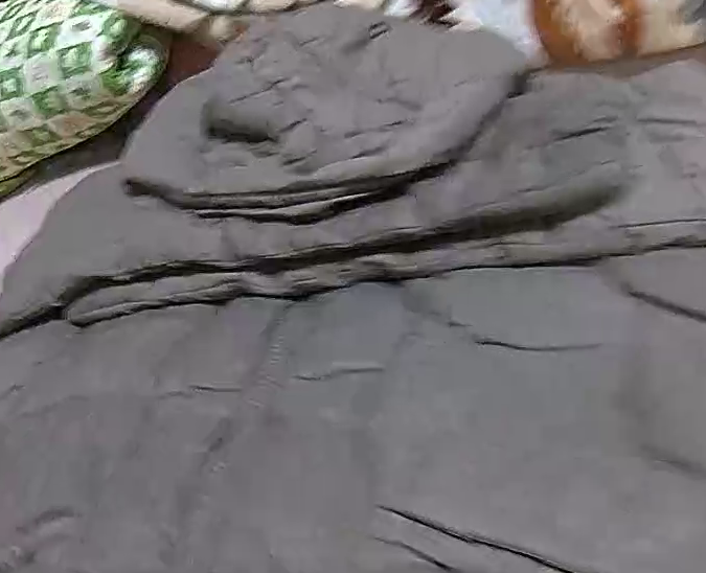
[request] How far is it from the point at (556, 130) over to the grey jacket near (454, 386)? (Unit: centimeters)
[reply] ~15.0 centimeters
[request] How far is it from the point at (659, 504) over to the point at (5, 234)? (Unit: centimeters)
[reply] ~73.0 centimeters
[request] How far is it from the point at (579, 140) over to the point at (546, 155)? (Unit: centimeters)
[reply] ~1.8 centimeters
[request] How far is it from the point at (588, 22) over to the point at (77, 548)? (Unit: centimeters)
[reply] ~56.9 centimeters
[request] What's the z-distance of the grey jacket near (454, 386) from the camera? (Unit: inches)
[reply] ~8.9 inches
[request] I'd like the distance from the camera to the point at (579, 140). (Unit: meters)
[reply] ~0.289 meters
